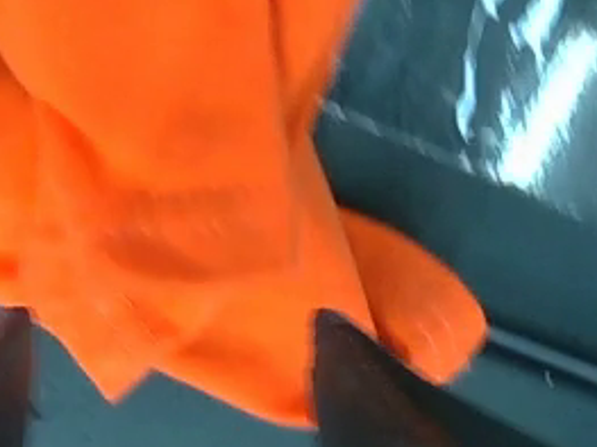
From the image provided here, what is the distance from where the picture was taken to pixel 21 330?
5.53 inches

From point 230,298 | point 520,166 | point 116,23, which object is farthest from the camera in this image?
point 520,166

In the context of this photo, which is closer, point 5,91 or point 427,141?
point 5,91

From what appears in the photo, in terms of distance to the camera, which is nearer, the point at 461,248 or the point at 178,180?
the point at 178,180

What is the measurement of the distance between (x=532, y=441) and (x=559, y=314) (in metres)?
0.162

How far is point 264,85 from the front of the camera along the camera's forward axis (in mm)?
171

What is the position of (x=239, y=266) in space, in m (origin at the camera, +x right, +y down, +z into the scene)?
(-0.012, 0.009, 0.180)

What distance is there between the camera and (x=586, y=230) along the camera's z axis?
24.1 centimetres

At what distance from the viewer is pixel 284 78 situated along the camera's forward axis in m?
0.177

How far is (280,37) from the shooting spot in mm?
175

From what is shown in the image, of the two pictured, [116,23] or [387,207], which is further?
[387,207]

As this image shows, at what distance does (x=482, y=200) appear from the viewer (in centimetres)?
23.3

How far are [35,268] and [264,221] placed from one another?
0.060m

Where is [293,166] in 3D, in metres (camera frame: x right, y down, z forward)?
(-0.001, -0.012, 0.183)

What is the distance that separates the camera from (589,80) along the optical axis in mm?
222

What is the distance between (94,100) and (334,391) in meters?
0.075

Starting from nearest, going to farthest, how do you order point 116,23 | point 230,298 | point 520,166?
point 116,23, point 230,298, point 520,166

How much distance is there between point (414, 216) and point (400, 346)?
0.111ft

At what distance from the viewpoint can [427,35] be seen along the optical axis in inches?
8.39

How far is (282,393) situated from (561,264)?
0.083 metres

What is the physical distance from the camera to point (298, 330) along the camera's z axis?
0.701ft

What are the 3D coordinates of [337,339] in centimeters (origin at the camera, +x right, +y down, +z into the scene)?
(0.5, 1.7, 13.3)
